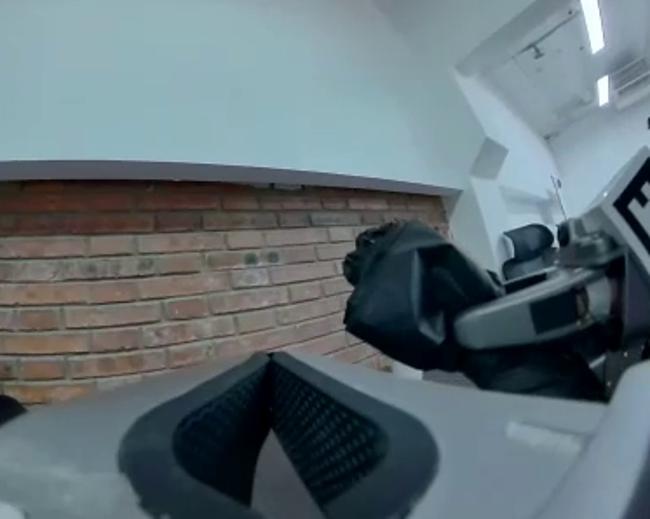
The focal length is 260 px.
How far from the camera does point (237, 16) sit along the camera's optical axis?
666mm

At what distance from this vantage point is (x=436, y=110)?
51.74 inches

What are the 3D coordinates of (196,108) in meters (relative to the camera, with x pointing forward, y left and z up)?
(0.538, 0.314, 0.382)

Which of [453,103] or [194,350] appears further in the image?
[453,103]

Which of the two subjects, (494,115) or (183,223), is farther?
(494,115)

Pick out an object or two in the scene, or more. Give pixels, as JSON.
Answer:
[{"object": "umbrella", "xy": [422, 289]}]

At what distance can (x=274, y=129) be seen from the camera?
2.197 ft

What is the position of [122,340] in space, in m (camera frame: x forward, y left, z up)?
(0.490, 0.450, -0.208)

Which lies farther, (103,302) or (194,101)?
(194,101)

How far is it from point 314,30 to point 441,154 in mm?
823

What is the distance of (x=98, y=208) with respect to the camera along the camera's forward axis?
1.583 feet

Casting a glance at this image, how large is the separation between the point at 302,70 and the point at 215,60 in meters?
0.32

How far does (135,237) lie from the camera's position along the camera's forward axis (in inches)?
21.03

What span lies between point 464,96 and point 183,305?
1.58 m

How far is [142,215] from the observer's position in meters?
0.55

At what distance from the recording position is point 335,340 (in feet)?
2.77

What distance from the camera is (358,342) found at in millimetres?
899

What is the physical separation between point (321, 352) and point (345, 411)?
0.77 meters
